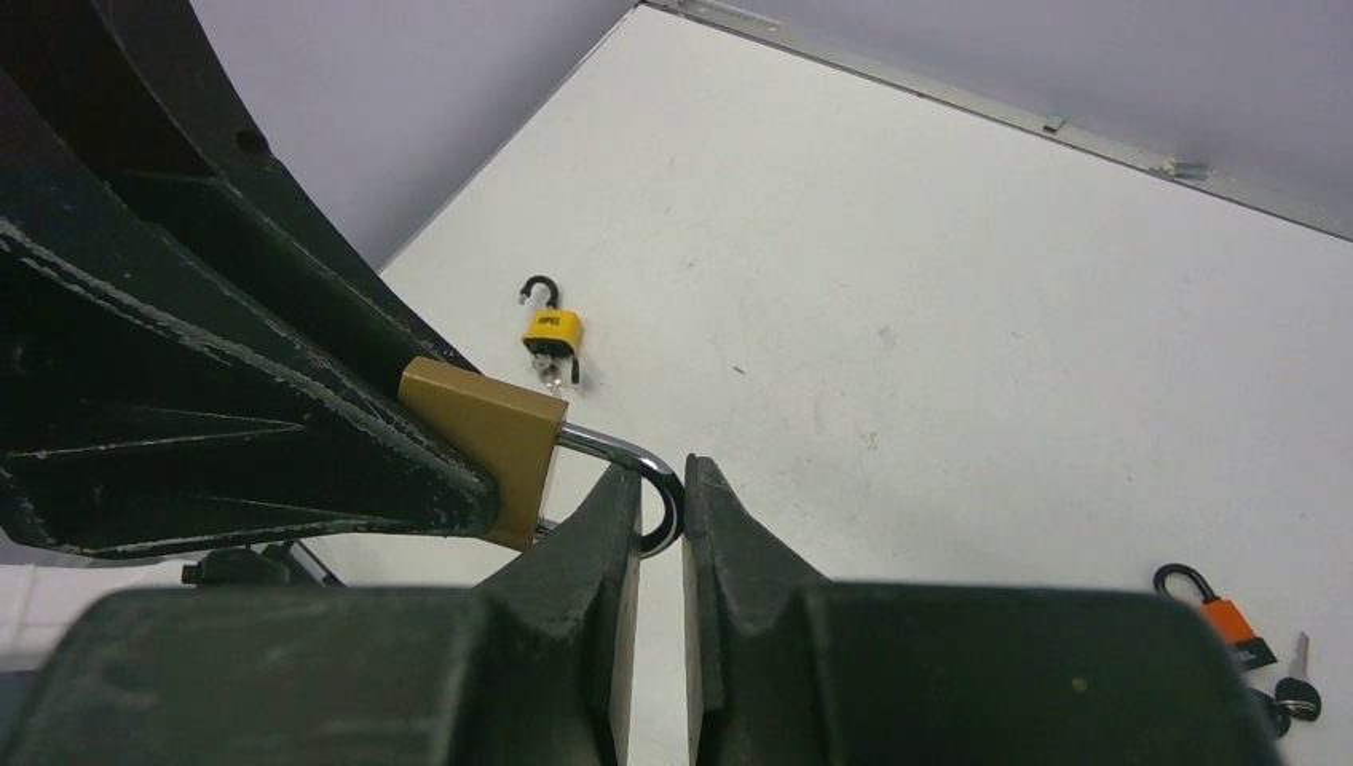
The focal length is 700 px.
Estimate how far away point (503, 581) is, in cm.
8.0
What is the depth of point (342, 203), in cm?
70.9
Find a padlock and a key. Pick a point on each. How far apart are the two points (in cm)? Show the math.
Padlock: at (500, 422), depth: about 12.8 cm
Key: at (1299, 698), depth: about 42.5 cm
Difference across the image: about 46.1 cm
Depth difference = 42.5 - 12.8 = 29.7 cm
Straight-line distance = sqrt(difference across the image^2 + depth difference^2) = sqrt(46.1^2 + 29.7^2) = 54.8 cm
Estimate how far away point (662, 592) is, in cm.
53.4
